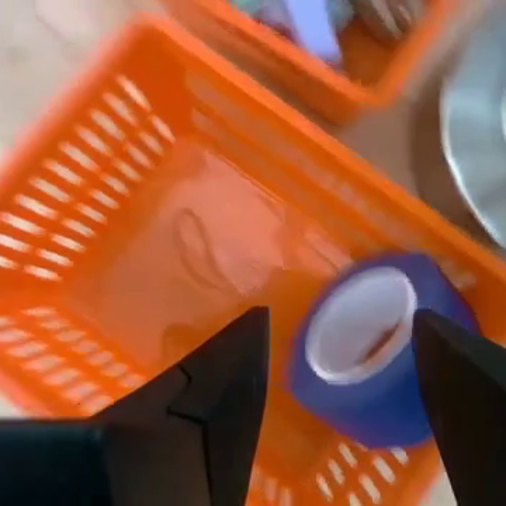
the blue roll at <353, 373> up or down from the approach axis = down
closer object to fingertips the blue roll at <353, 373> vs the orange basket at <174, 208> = the blue roll
